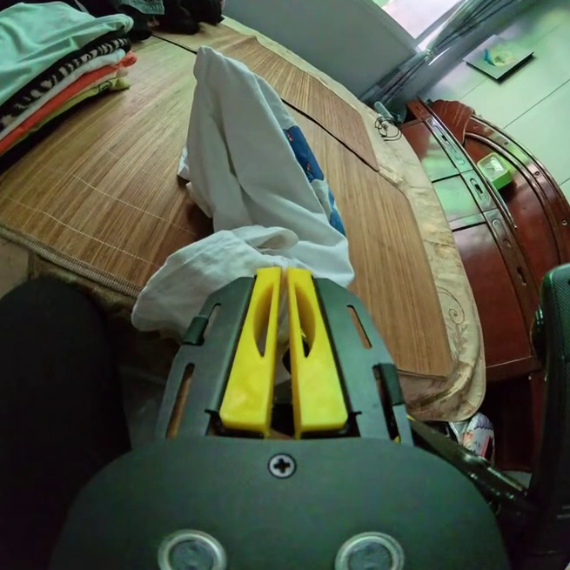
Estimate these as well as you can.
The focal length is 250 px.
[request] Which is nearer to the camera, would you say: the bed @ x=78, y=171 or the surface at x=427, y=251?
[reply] Of the bed @ x=78, y=171 and the surface at x=427, y=251, the lower depth value goes to the bed @ x=78, y=171.
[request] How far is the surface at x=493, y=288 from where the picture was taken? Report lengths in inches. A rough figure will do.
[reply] From the viewpoint of this photo, the surface at x=493, y=288 is 46 in away.
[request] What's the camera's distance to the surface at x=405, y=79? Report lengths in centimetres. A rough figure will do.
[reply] From where the picture was taken, the surface at x=405, y=79 is about 259 cm away.
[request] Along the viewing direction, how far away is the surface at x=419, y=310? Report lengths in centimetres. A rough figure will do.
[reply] Along the camera's viewing axis, the surface at x=419, y=310 is 95 cm out.
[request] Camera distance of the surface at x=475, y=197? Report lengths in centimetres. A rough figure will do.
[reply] The distance between the lens and the surface at x=475, y=197 is 148 cm.
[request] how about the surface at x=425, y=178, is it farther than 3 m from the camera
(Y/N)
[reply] N
